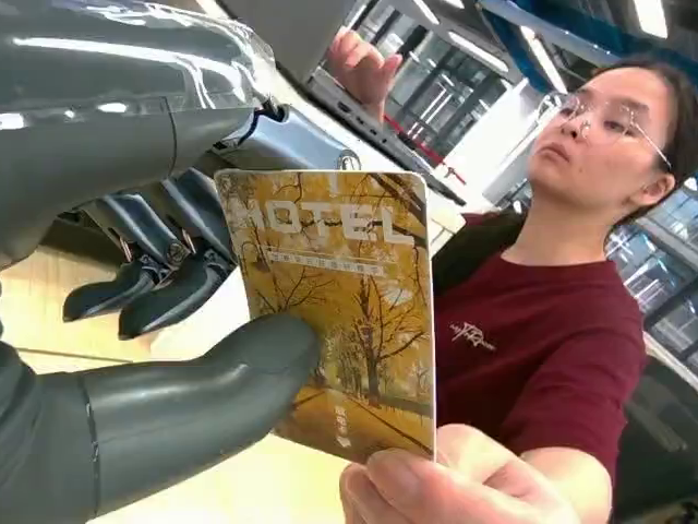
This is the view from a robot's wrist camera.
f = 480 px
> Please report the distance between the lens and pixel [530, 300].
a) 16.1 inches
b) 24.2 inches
b)
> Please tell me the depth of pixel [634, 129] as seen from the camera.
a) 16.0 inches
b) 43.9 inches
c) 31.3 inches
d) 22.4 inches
d)
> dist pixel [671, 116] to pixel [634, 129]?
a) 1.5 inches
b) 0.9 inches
a)
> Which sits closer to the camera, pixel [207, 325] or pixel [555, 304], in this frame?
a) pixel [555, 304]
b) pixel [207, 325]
b)
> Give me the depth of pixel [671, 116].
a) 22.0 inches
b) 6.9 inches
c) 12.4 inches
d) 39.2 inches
a)
